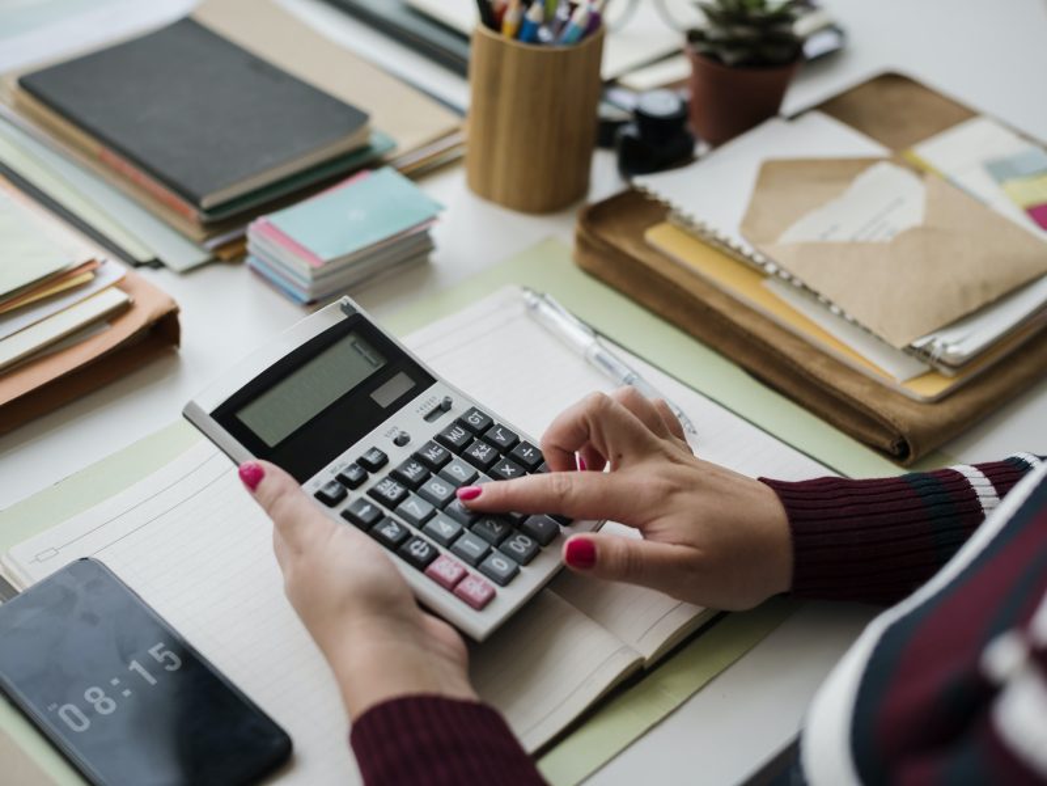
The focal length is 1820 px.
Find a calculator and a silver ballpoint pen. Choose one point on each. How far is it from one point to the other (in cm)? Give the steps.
Calculator: pixel (391, 459), depth ≈ 85.8 cm
Silver ballpoint pen: pixel (592, 347), depth ≈ 98.6 cm
Offset across the image ≈ 11.4 cm
Depth offset = 98.6 − 85.8 = 12.8 cm
Straight-line distance = √(offset across the image² + depth offset²) = √(11.4² + 12.8²) = 17.1 cm
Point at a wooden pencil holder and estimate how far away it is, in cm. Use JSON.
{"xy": [532, 121], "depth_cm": 106.5}
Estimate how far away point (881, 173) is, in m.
1.10
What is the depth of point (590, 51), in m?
1.05
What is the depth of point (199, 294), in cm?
102.2
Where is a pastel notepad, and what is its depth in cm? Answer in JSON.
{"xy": [355, 216], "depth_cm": 103.4}
